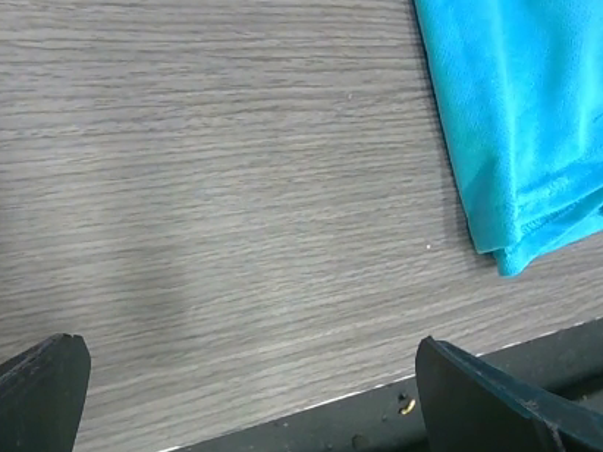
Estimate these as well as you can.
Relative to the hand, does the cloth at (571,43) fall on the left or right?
right
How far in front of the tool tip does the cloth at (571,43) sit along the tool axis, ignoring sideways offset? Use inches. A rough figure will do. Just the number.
7
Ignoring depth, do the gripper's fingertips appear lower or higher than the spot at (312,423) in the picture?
higher
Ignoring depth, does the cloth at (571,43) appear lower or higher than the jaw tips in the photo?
higher
